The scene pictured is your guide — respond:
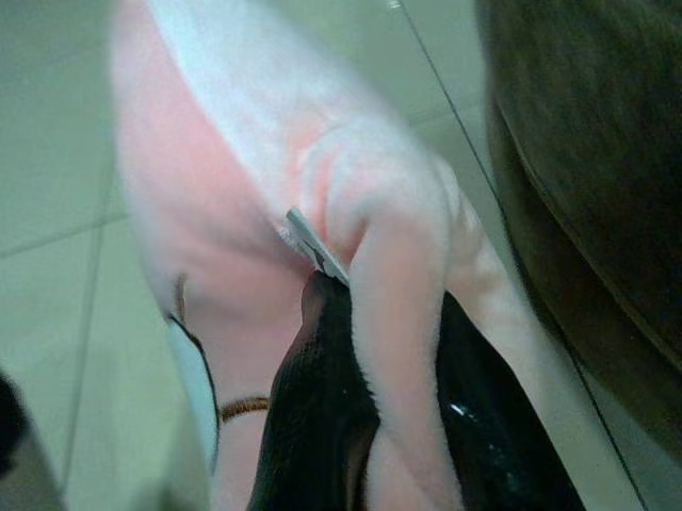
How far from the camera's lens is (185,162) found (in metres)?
0.126

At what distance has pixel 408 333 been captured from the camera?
6.1cm

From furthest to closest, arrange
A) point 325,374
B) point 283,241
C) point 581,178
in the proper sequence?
point 581,178, point 283,241, point 325,374

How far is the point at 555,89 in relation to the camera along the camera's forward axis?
226 mm

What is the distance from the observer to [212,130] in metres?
0.121

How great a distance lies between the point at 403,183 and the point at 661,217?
6.98 inches

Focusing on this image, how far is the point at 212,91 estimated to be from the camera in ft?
0.409

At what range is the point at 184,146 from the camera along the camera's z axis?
12.8 cm

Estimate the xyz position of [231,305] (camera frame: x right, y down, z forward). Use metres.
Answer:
(-0.030, 0.014, 0.120)

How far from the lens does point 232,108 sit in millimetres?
119

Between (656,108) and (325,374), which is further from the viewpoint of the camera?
(656,108)

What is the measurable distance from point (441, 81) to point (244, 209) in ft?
2.017

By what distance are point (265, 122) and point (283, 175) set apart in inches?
0.84

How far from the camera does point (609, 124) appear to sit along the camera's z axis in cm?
19.6

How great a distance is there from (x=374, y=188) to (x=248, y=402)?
0.216 feet

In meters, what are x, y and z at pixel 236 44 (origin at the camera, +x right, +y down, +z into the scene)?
(-0.034, -0.066, 0.136)

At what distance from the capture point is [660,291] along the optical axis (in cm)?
22.3

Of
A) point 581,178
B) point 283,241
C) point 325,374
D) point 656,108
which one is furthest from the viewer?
point 581,178

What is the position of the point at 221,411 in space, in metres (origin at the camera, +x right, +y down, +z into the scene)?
(-0.031, 0.040, 0.110)

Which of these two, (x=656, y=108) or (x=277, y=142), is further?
(x=656, y=108)

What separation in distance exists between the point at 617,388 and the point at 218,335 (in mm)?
397

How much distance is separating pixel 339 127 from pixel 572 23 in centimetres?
15.8

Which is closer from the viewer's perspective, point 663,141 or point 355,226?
point 355,226
